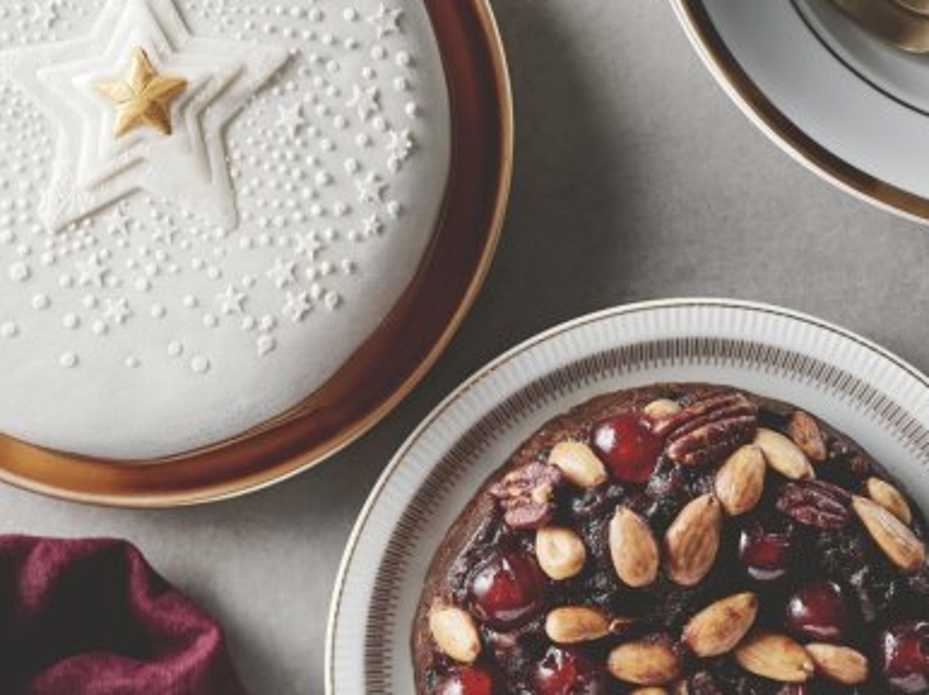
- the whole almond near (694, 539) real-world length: 2.4cm
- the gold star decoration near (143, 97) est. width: 2.1cm
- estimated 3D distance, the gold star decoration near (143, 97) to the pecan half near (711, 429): 17.9cm
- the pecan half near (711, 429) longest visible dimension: 2.6cm
